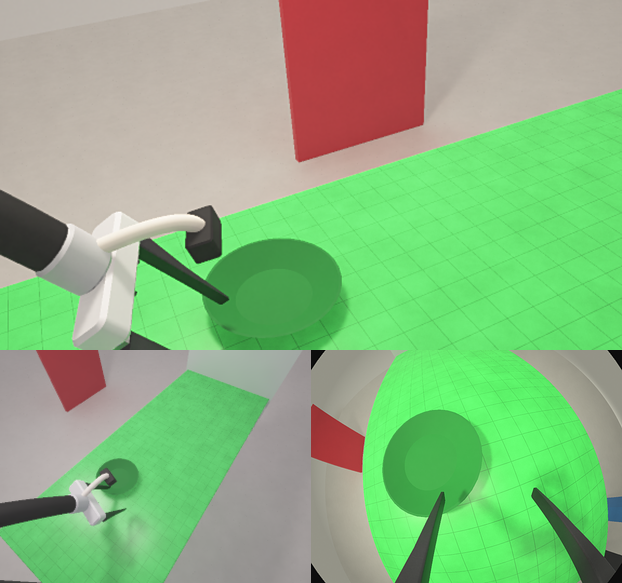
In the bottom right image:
Q1. Give me the direct distance from the point at [445, 471] to the plate seen at [432, 462]. Answer in m.
A1. 0.025 m

Q2. What's the camera depth reading for the plate seen at [432, 462], in m?
A2. 0.158 m

Q3. camera to the point at [560, 410] distance pls
Answer in m.
A3. 0.156 m

Q4. I need to know if the point at [446, 461] is closer than 0.06 m to the camera. Return a boolean.
A4. False

Q5. What's the range from the camera to the point at [445, 471], in m?
A5. 0.152 m

Q6. please estimate depth for the point at [432, 414]
Answer in m.
A6. 0.159 m

Q7. Report the depth value at the point at [557, 446]. Answer in m.
A7. 0.143 m

Q8. How far off is the point at [391, 473] from whoever took this picture, in m?
A8. 0.151 m

